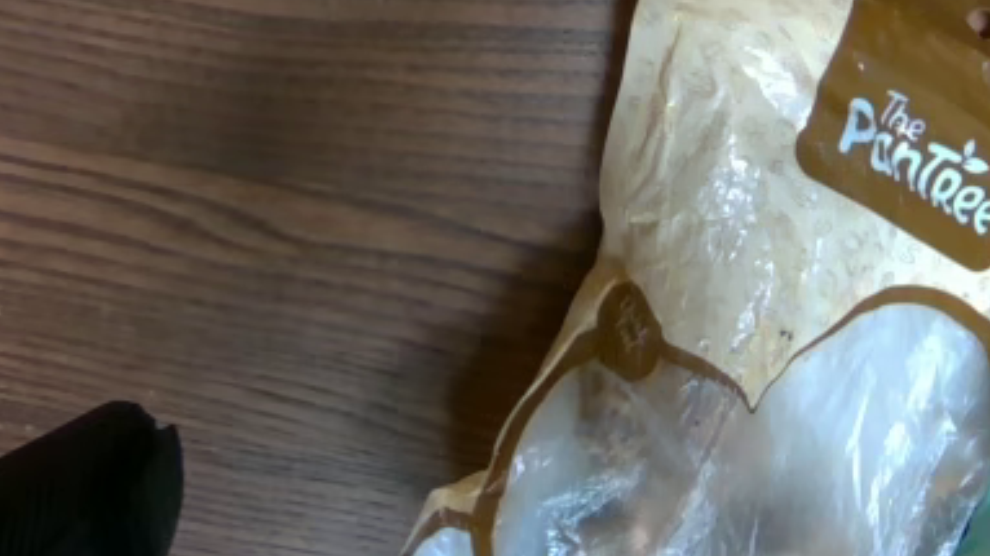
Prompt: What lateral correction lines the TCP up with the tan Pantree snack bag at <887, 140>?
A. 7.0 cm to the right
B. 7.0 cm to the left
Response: A.

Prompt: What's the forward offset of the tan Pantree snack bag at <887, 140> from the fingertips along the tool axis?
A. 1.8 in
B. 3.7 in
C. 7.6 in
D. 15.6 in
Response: B.

